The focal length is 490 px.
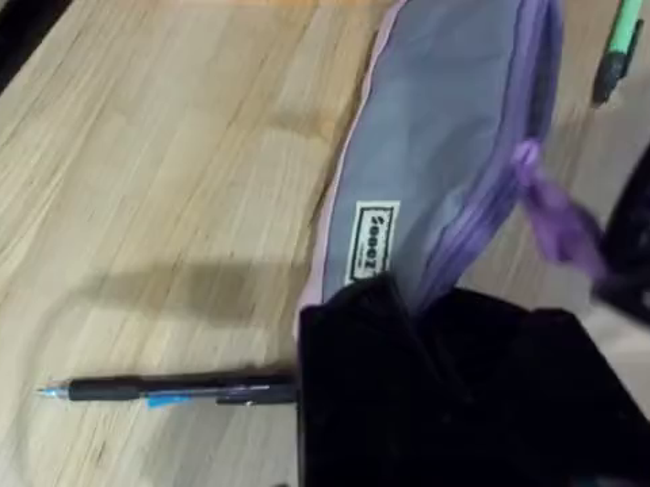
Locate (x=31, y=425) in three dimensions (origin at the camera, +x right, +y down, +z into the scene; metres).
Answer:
(-0.149, 0.093, 0.240)

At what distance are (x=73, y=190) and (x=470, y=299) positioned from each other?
0.216 m

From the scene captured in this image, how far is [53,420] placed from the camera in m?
0.241

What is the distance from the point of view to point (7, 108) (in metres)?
0.270

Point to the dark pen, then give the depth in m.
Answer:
(169, 392), 0.246 m

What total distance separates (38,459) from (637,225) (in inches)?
10.68

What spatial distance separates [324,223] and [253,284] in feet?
0.238

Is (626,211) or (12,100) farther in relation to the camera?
(12,100)

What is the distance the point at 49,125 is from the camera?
0.272 metres

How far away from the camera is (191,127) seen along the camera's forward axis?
0.282 meters

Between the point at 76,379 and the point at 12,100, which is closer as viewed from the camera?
the point at 76,379

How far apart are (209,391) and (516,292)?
7.00 inches

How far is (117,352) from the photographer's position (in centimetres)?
25.2

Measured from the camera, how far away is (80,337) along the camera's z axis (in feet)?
0.824

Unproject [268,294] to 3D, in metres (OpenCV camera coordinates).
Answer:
(-0.031, 0.028, 0.269)

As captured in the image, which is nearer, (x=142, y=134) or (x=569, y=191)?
(x=142, y=134)

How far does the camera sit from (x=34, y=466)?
0.236m

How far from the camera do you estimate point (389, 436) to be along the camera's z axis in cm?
12.0
